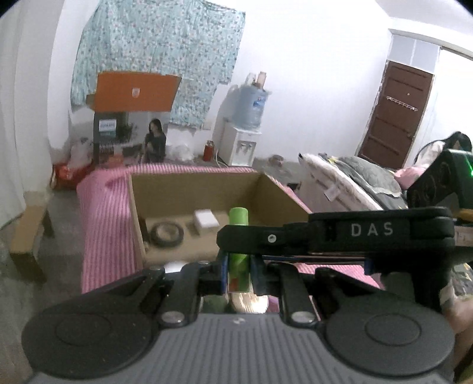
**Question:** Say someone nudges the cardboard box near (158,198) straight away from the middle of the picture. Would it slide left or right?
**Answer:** left

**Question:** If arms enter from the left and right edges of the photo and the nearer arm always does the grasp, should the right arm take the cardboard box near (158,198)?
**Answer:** no

